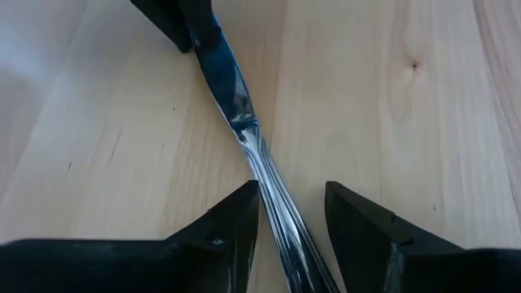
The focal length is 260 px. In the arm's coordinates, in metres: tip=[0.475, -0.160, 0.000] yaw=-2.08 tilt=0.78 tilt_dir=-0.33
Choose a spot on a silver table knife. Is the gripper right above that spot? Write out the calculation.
Silver table knife: at (243, 129)
Going straight down, the gripper lands at: (287, 195)
Offset right in the image ≈ -0.017 m
Offset up in the image ≈ 0.029 m
Image right, in the arm's axes = (cos(yaw), sin(yaw)) = (cos(-2.08), sin(-2.08)) = (-0.487, -0.873)
Image up, in the arm's axes = (-sin(yaw), cos(yaw)) = (0.873, -0.487)
Move = offset right * image right + offset up * image up = -0.017 * (-0.487, -0.873) + 0.029 * (0.873, -0.487) = (0.034, 0.001) m
New position = tip + move = (0.475, -0.160) + (0.034, 0.001) = (0.509, -0.159) m
Length of the move = sqrt(0.034^2 + 0.001^2) = 0.034 m
Lined up (within 0.02 m)? 0.034 >= 0.02, so no
